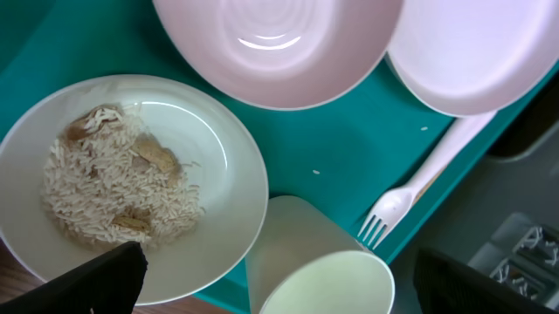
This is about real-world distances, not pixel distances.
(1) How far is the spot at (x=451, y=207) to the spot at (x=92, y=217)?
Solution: 27.4 cm
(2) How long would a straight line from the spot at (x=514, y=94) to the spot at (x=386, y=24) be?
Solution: 15.0 cm
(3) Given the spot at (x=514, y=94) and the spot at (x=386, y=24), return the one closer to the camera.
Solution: The spot at (x=386, y=24)
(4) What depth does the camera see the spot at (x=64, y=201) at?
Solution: 14.5 cm
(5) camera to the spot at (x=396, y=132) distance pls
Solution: 22.1 cm
